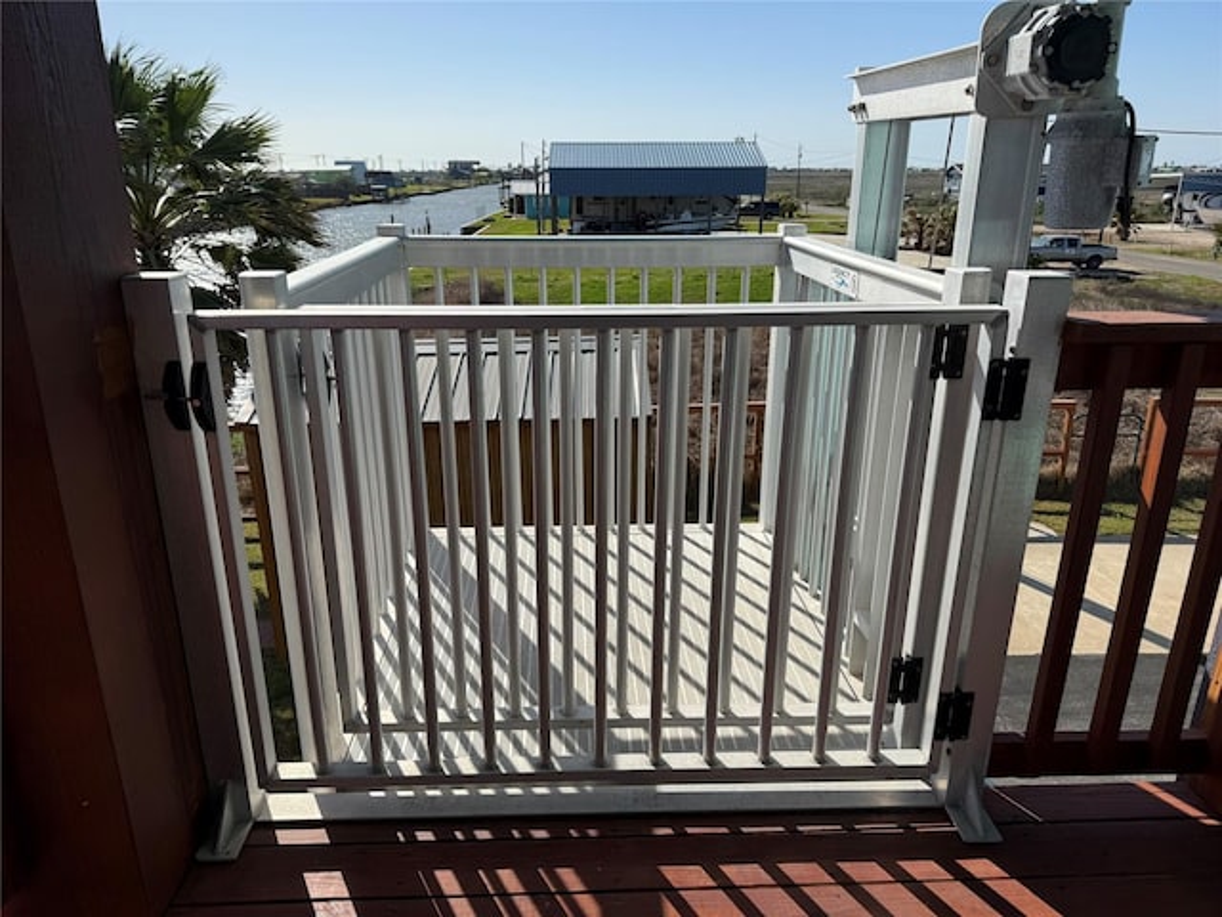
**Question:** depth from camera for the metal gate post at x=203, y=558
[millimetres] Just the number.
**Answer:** 1510

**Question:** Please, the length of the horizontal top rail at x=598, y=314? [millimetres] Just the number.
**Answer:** 1266

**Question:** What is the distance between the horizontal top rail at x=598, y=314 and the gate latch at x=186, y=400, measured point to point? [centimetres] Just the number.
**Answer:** 66.8

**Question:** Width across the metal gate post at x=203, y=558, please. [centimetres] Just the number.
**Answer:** 9.9

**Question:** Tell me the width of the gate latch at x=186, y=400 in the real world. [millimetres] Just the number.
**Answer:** 83

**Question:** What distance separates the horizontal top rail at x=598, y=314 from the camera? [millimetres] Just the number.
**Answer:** 1399

